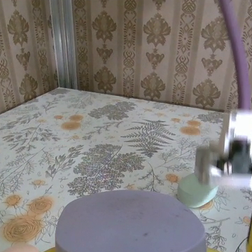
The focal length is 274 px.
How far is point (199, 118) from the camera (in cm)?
60.0
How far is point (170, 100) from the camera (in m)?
0.728
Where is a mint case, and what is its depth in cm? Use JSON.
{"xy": [196, 194], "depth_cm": 33.5}
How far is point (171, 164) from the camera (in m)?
0.436
